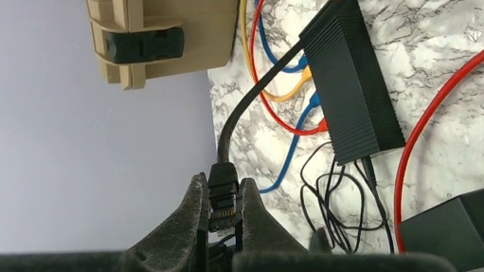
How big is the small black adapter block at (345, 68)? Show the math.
Actual span ≈ 13.8 cm
Endpoints: (326, 3), (371, 153)
Apparent span = sqrt((371 - 326)^2 + (153 - 3)^2) = 157 px
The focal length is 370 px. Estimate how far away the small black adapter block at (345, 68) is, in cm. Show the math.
Depth = focal length * actual span / apparent span = 370 * 13.8 / 157 = 32.5 cm
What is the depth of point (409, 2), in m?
0.28
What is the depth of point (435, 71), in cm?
26.8
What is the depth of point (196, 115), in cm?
84.9
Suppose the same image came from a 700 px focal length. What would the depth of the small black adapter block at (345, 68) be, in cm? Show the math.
Depth = focal length * actual span / apparent span = 700 * 13.8 / 157 = 61.5 cm
